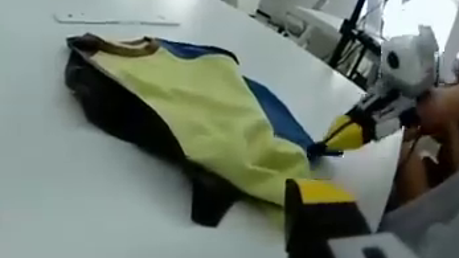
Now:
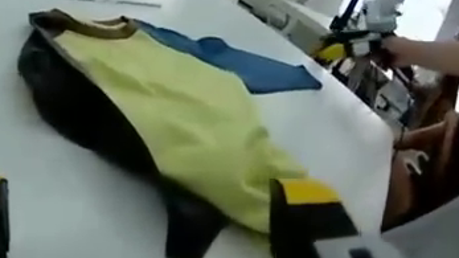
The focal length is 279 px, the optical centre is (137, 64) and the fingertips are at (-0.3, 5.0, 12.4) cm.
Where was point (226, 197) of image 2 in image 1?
[240, 175]
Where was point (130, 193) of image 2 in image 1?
[160, 174]
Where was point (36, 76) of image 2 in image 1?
[83, 87]
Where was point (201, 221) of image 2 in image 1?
[219, 191]
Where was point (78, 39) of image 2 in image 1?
[110, 57]
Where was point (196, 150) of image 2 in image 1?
[213, 139]
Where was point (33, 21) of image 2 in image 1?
[71, 44]
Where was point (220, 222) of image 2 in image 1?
[235, 195]
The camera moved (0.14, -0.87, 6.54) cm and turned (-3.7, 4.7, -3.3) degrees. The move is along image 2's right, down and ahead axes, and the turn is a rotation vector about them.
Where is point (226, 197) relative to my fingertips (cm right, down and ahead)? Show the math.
Same point in image 1: (240, 175)
Lens distortion: too large to triangulate
Estimated depth ≈ 17.9 cm
Right of the camera ≈ 6.5 cm
Down from the camera ≈ 9.7 cm
Offset = (right, down, depth) - fingertips = (6.5, 9.7, 17.9) - (-0.3, 5.0, 12.4) = (6.8, 4.7, 5.5) cm
Would closing now pinch that exact spot? no
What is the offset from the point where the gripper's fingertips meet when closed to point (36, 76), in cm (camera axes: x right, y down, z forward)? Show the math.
Same point in image 1: (83, 87)
Lens distortion: too large to triangulate
Estimated depth ≈ 24.1 cm
Right of the camera ≈ -9.1 cm
Down from the camera ≈ 1.0 cm
Offset = (right, down, depth) - fingertips = (-9.1, 1.0, 24.1) - (-0.3, 5.0, 12.4) = (-8.8, -4.0, 11.7) cm
Would closing now pinch that exact spot? no
